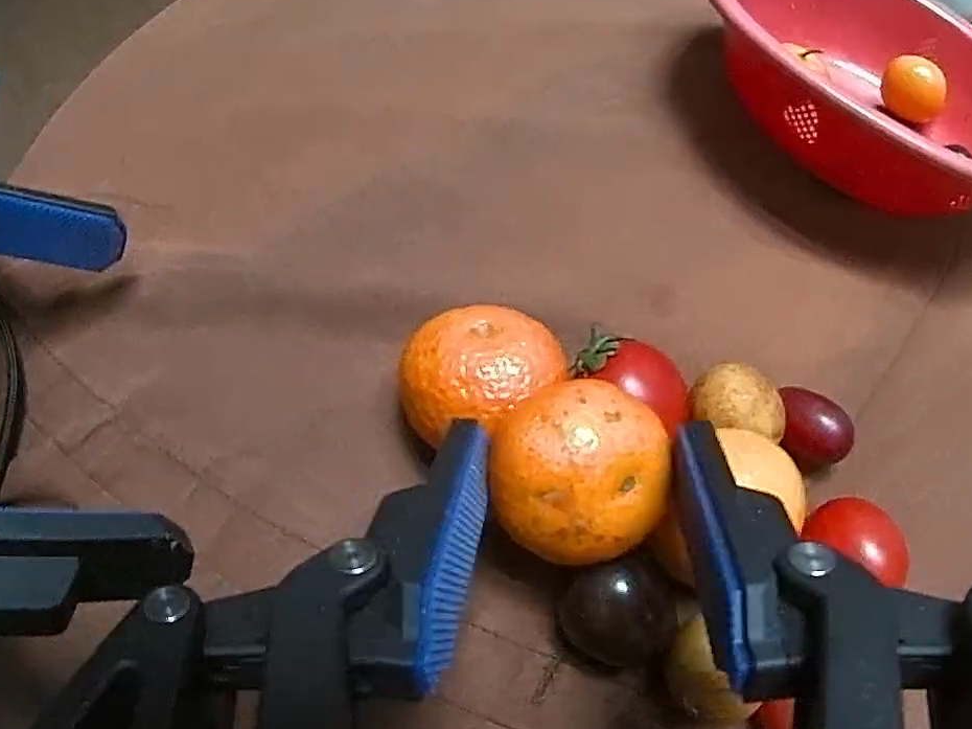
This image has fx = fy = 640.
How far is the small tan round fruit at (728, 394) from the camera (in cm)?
17.0
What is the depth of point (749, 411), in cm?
15.5
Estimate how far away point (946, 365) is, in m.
0.207
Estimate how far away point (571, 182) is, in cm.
22.7
